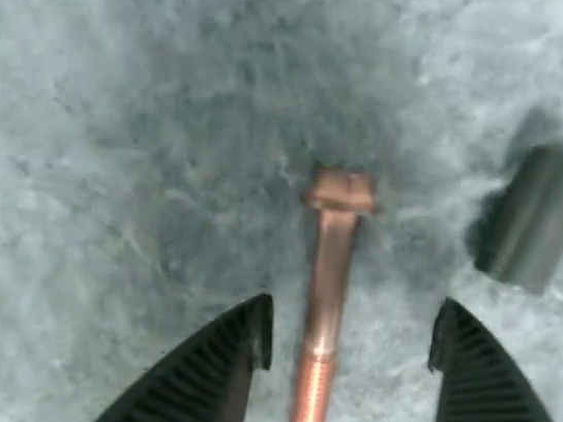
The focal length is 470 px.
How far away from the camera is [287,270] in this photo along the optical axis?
128 millimetres

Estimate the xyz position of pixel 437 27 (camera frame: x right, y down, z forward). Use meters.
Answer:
(0.040, -0.047, 0.119)

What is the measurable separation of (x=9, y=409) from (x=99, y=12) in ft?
0.375

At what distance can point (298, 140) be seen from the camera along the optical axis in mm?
125

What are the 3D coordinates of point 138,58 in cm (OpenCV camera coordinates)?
(-3.8, -4.0, 12.7)

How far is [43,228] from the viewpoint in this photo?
0.437ft

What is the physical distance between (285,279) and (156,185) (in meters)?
0.043

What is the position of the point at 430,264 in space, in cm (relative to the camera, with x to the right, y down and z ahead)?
(4.0, 1.4, 12.4)

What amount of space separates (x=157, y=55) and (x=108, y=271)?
60 mm

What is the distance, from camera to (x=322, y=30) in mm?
122

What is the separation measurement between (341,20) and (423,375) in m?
0.098

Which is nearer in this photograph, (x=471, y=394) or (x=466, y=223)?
(x=471, y=394)

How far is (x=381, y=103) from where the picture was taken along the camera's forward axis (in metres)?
0.122

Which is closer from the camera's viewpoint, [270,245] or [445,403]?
[445,403]

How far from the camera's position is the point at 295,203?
0.126 meters

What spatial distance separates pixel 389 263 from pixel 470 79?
0.172 ft

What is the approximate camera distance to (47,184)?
132mm

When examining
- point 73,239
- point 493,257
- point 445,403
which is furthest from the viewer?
point 73,239

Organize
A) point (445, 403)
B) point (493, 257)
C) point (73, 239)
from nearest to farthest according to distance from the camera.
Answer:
point (445, 403) < point (493, 257) < point (73, 239)

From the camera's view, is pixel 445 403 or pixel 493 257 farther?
pixel 493 257

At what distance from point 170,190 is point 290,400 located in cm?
6.7

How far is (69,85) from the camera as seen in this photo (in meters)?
0.129

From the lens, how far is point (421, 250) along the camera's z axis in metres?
0.124
